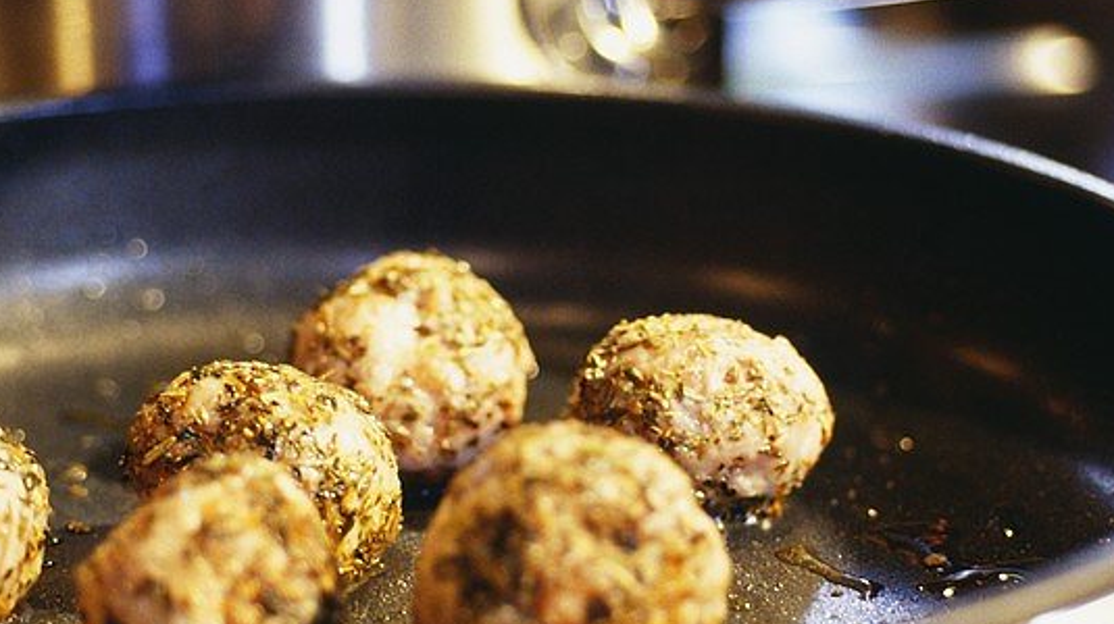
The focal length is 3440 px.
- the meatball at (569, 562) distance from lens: 0.482 metres
